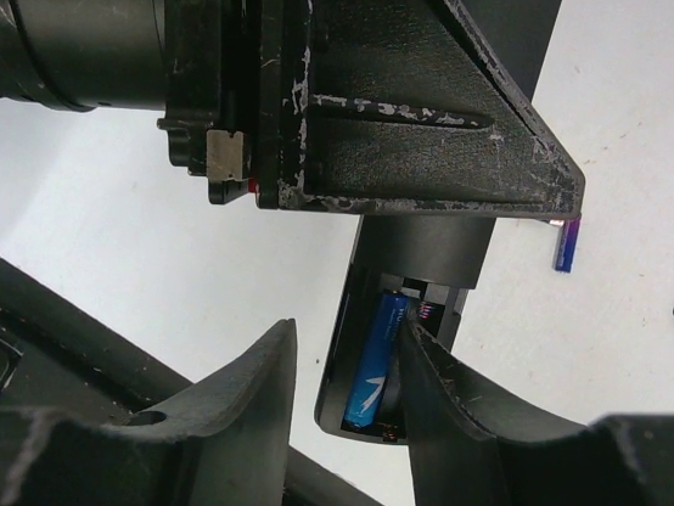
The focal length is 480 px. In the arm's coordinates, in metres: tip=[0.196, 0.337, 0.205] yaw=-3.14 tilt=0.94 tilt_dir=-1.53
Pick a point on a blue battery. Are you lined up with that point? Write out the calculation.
Blue battery: at (370, 382)
Spot straight below the gripper: (345, 330)
Offset right in the image ~ 0.008 m
Offset up in the image ~ -0.016 m
Image right, in the arm's axes = (cos(yaw), sin(yaw)) = (cos(-3.14), sin(-3.14)) = (-1.000, -0.002)
Image up, in the arm's axes = (-sin(yaw), cos(yaw)) = (0.002, -1.000)
Move = offset right * image right + offset up * image up = 0.008 * (-1.000, -0.002) + (-0.016) * (0.002, -1.000) = (-0.008, 0.016) m
Goal = tip + move = (0.196, 0.337) + (-0.008, 0.016) = (0.188, 0.353) m
Length of the move = sqrt((-0.008)**2 + 0.016**2) = 0.018 m
Lined up (within 0.02 m)? 0.018 < 0.02, so yes
